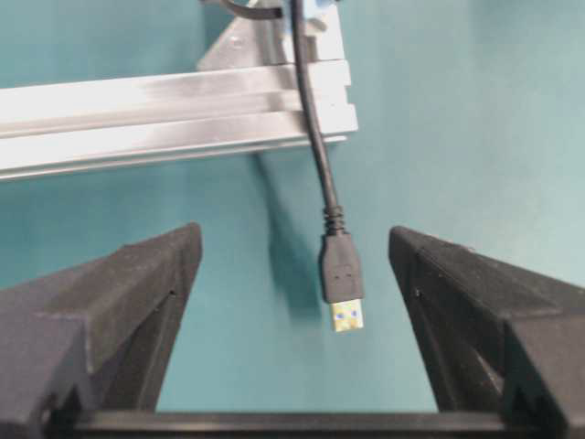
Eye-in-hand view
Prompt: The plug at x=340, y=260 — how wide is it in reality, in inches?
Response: 0.6 inches

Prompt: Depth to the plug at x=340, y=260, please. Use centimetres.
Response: 23.7 centimetres

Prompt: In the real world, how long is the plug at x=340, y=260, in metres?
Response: 0.040 metres

